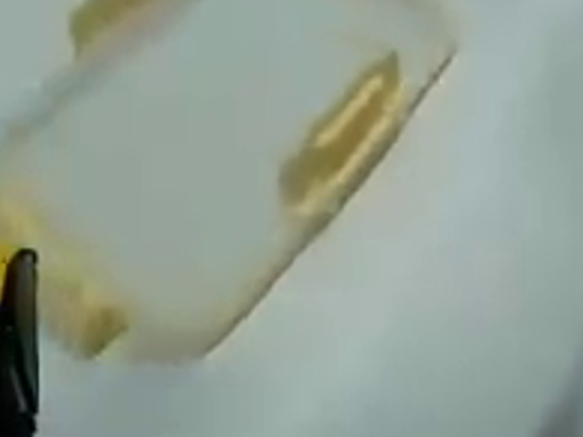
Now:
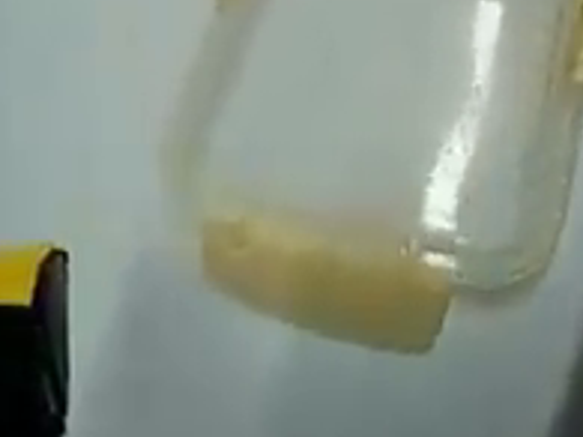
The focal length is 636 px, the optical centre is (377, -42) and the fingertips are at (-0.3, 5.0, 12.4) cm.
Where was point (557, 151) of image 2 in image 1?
[261, 260]
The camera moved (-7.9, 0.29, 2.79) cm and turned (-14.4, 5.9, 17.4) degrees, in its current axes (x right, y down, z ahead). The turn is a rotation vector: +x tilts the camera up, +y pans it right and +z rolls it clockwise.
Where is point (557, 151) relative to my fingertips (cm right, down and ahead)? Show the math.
In image 1: (261, 260)
Lens distortion: large, but it mostly cancels out here
Without the rotation = (261, 260) rotated by (14.4, -5.9, -17.4) degrees = (272, 115)
Parallax in x = 272 - 557 = -285 px
Pixels from centre = 272 - 377 = -105 px
Depth = (focal length * move right - pixels from centre * move ahead) / parallax = (636 * (-7.9) - (-105) * 2.79) / (-285) = (-5024.4 - (-292.95)) / (-285) = -4731.45 / (-285) = 16.6 cm
Right of the camera ≈ 5.0 cm
Down from the camera ≈ 5.3 cm
From the fingertips = (right, down, depth) - fingertips = (5.0, 5.3, 16.6) - (-0.3, 5.0, 12.4) = (5.3, 0.3, 4.2) cm
Would closing now pinch that exact spot? no
